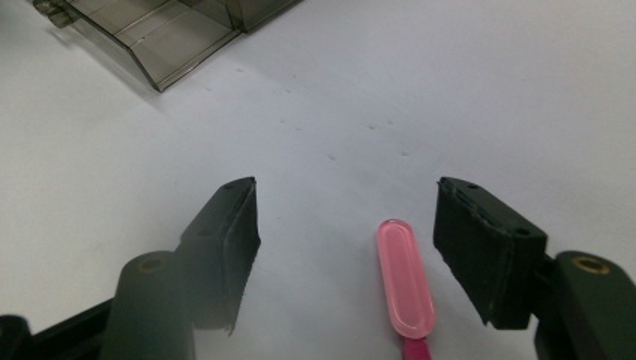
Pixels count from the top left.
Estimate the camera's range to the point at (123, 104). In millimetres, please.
189 millimetres.
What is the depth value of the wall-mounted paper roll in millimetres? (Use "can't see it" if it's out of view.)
can't see it
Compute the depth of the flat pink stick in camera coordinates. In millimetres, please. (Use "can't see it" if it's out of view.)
116 millimetres.
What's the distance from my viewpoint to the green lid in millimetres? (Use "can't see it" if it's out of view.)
can't see it
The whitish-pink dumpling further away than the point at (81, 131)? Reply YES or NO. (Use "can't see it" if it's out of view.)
can't see it
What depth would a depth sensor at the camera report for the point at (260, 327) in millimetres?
119 millimetres.
